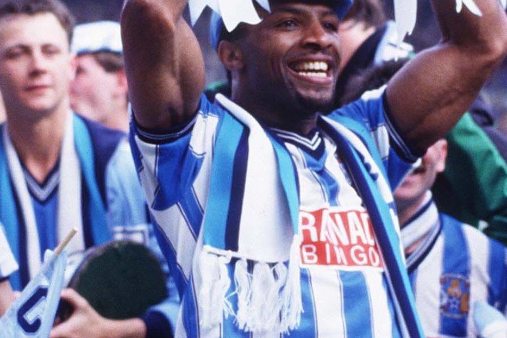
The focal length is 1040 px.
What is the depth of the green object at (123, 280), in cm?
283.4
